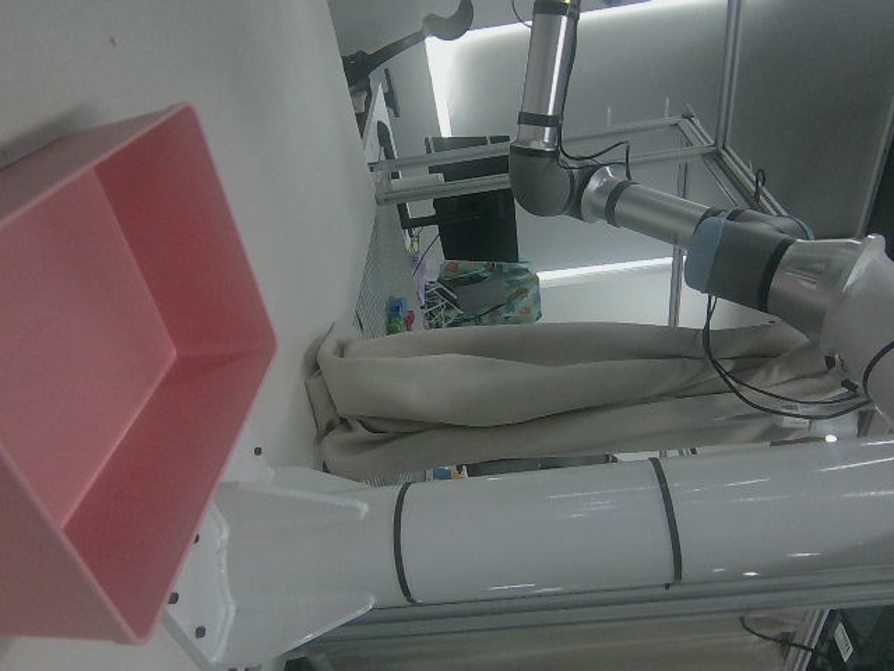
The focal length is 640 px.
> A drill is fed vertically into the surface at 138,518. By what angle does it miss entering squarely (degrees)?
89
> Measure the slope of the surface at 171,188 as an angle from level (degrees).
89
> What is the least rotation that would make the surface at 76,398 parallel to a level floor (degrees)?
1
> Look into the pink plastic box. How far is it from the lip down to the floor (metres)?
0.097
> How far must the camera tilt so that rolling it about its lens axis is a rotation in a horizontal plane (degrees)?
84
